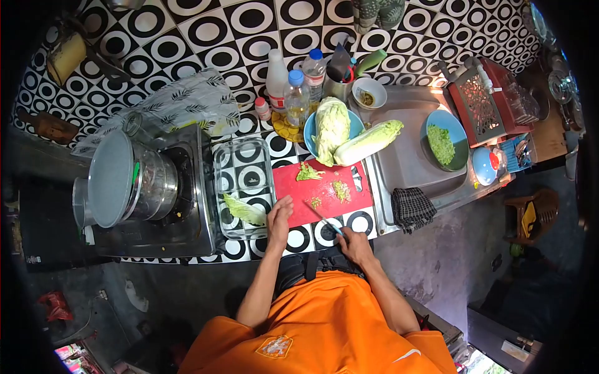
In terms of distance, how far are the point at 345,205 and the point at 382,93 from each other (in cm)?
37.9

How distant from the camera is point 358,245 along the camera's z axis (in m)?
0.45

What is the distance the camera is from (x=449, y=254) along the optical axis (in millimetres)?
1215

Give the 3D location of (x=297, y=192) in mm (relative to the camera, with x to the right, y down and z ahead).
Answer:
(-3, 33, 561)

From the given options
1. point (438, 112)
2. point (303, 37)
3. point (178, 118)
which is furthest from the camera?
point (178, 118)

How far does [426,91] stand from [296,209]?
695mm

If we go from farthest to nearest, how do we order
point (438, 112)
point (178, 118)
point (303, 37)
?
point (178, 118), point (438, 112), point (303, 37)

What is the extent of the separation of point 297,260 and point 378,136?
0.38m

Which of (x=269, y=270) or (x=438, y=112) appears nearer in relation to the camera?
(x=269, y=270)

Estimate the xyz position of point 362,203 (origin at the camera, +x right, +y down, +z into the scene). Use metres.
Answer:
(0.195, 0.068, 0.555)

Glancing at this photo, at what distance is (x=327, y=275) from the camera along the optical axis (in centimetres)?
40.6

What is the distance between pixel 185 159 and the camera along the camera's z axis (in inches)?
17.86

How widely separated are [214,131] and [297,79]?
1.210 feet

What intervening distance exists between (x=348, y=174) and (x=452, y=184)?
1.513ft

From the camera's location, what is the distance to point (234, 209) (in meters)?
0.54

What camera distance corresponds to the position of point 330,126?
46.7cm

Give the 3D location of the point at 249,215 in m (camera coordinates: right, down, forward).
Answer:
(-0.144, 0.102, 0.555)

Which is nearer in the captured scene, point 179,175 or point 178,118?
point 179,175

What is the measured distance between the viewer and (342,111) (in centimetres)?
46.7

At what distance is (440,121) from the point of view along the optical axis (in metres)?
0.50

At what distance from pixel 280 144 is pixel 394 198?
393 mm

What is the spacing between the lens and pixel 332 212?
1.813 ft

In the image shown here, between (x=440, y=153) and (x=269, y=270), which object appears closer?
(x=269, y=270)
